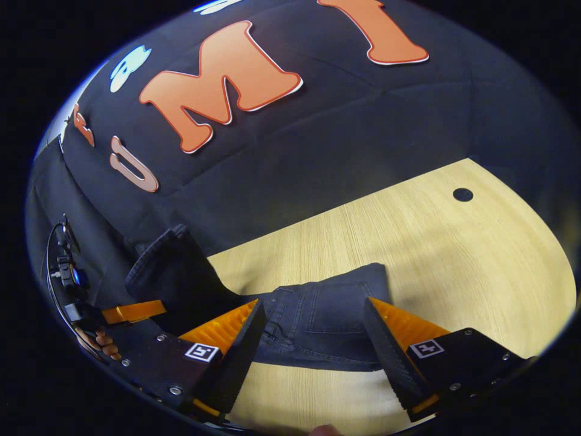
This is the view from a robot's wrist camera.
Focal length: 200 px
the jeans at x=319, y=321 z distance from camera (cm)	29.8
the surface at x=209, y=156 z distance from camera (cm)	44.3
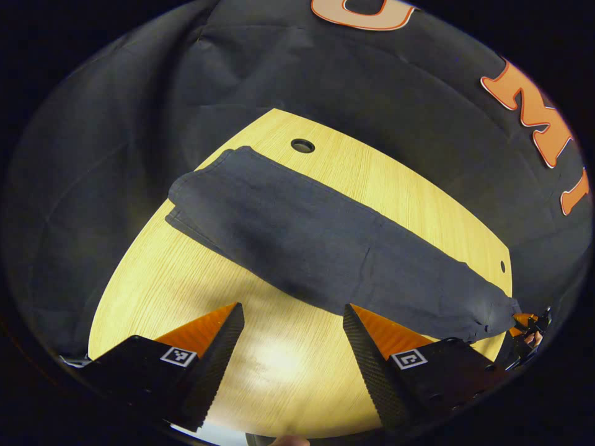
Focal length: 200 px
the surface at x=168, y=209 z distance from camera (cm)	24.9
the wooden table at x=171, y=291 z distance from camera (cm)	19.7
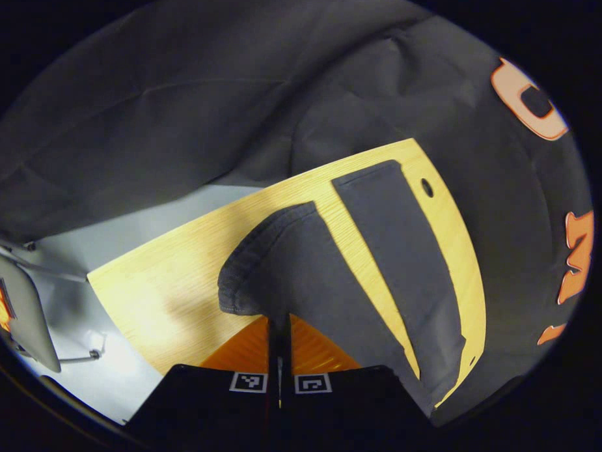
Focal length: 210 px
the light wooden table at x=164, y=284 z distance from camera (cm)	16.9
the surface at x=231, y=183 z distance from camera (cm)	99.9
